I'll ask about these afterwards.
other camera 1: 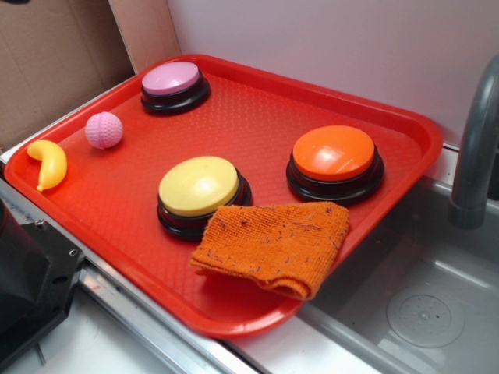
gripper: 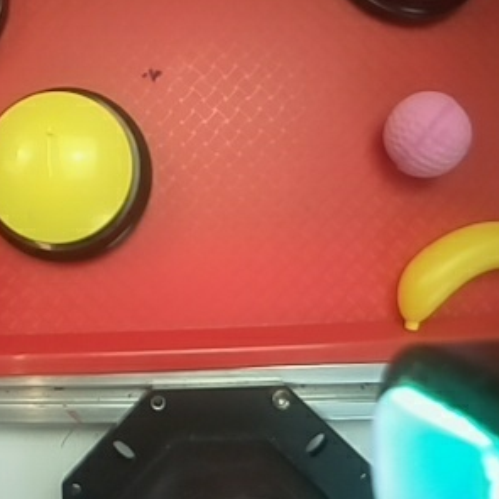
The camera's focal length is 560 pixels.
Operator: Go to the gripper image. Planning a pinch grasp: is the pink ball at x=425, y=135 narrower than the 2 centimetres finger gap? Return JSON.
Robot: {"answer": false}
